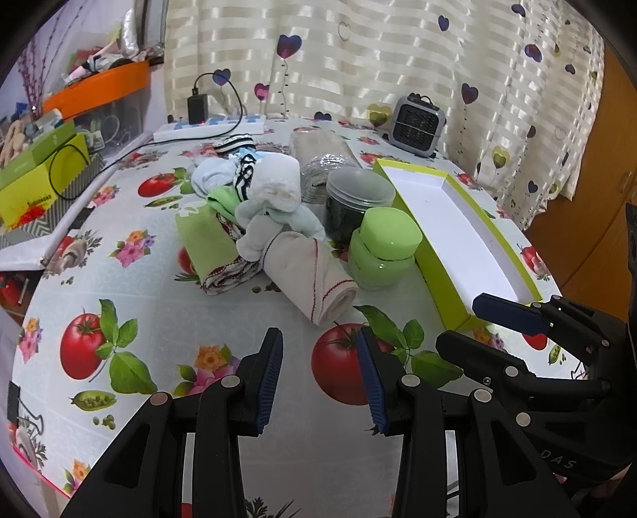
Between point (139, 336) and point (360, 175), the one that comes first in depth is point (139, 336).
distance from the green rolled towel at (207, 243) to point (143, 260) is roughly 8.8 cm
Comparing point (242, 297) with point (266, 406), the nearer to the camera is point (266, 406).
The camera is separated from the green rolled towel at (207, 243) by 19.0 cm.
The distance from the camera to point (280, 418) comes out to 14.0 cm.
From point (242, 297) to point (266, 406) it is 13.0 cm.
From where the picture was taken, point (428, 403) is about 6.4 cm away.
